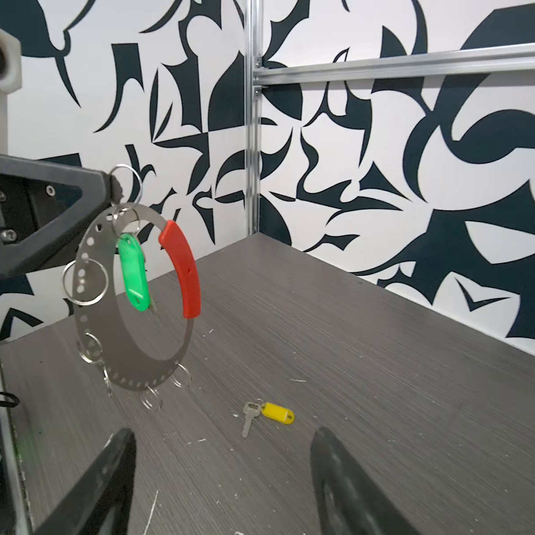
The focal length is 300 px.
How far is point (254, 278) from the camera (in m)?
0.74
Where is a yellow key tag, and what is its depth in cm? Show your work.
Pixel: (273, 411)
Endpoints: (262, 407), (294, 419)
Apparent size = sqrt((294 - 262)^2 + (419 - 407)^2) = 34 px
Actual size: about 4.7 cm
Distance = focal length * actual size / apparent size = 300 * 4.7 / 34 = 41.5 cm
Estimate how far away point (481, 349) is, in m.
0.52
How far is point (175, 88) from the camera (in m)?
0.69
